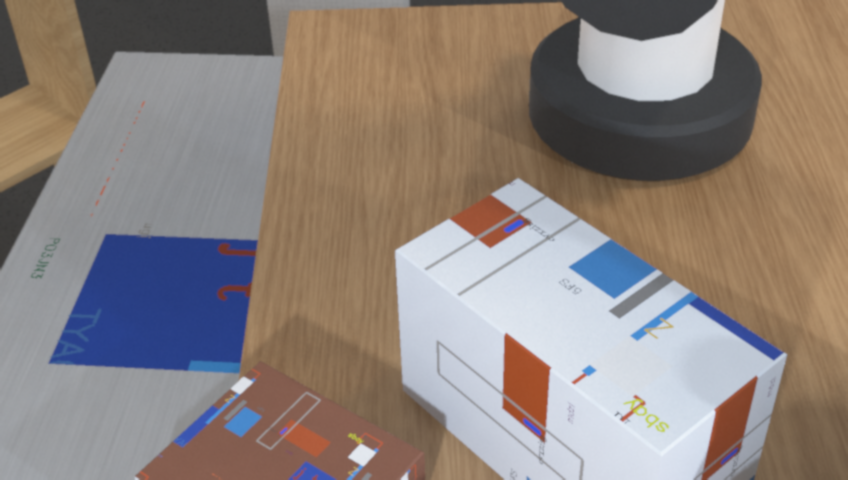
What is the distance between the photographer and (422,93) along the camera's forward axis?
66.4 centimetres

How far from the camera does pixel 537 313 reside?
41.6cm

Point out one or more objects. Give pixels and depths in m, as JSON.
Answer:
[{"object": "box", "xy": [575, 352], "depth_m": 0.401}]

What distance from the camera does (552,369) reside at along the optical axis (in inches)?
15.60

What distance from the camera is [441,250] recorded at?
44.2 centimetres

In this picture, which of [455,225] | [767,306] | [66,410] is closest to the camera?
[455,225]

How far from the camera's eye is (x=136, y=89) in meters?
0.68

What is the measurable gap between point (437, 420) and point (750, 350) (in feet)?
0.46

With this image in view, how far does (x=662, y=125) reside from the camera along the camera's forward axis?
0.58 meters

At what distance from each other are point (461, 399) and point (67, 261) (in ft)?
0.73

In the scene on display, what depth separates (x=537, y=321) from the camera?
41.3cm

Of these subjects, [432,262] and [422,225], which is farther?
[422,225]

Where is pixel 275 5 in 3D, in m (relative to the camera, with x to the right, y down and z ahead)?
(-0.241, -0.381, 1.903)

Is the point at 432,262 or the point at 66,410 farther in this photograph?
the point at 66,410

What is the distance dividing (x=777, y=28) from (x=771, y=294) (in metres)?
0.23

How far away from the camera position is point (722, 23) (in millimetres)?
711

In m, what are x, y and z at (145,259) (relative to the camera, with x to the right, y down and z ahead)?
(-0.134, 0.009, 0.565)

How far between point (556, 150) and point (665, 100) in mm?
61
